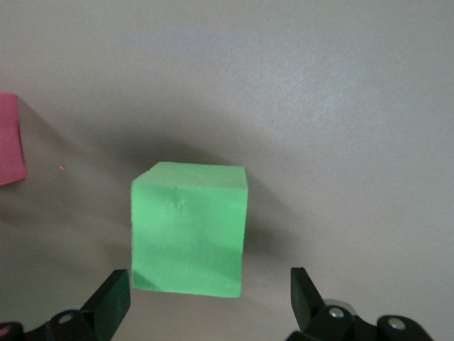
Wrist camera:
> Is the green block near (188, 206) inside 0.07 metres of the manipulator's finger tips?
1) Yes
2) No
1) Yes
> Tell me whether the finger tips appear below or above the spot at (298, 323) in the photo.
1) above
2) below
1) above
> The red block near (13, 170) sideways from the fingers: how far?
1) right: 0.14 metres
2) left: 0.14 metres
2) left: 0.14 metres
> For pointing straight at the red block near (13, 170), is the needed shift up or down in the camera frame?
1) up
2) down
1) up
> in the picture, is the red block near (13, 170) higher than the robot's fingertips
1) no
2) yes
2) yes
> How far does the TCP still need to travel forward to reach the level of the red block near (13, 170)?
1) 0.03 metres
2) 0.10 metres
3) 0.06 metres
1) 0.03 metres
